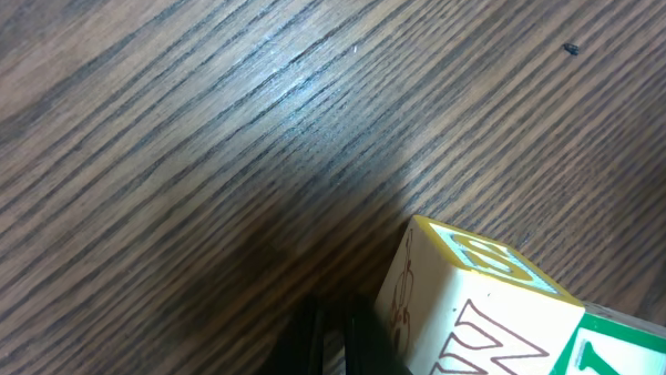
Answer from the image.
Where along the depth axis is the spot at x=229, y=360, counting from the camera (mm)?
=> 96
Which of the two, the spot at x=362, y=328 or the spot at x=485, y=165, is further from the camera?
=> spot at x=485, y=165
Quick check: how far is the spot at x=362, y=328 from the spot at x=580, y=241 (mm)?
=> 75
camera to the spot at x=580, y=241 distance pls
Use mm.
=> 105
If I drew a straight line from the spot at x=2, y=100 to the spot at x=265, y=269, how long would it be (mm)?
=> 78
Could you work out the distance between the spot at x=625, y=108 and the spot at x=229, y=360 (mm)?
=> 134
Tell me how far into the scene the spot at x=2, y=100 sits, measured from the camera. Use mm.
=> 89
